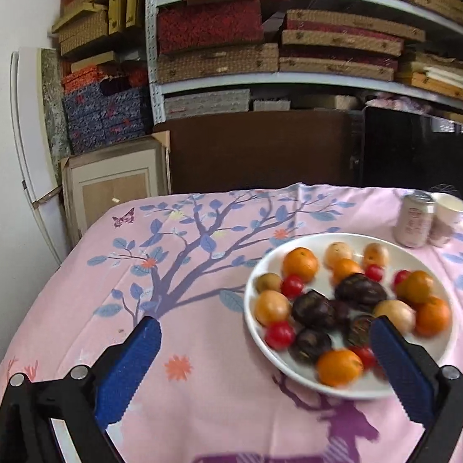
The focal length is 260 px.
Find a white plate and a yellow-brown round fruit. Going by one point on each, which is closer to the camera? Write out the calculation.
White plate: pixel (369, 385), depth ≈ 20.6 cm
Yellow-brown round fruit: pixel (272, 307), depth ≈ 26.2 cm
Compare the depths: 20.6 < 26.2
Answer: white plate
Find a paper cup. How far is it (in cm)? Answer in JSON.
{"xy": [450, 209], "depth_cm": 34.7}
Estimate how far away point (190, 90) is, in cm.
98.5
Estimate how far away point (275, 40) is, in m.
0.853
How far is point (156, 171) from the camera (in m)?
1.049
